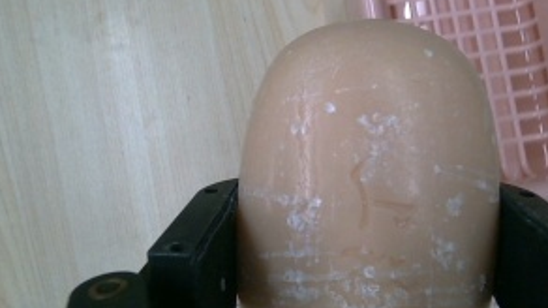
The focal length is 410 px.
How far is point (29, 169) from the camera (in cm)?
18.4
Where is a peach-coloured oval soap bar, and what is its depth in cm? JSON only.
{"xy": [370, 171], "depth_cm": 6.9}
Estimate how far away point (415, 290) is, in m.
0.070
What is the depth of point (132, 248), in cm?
18.4
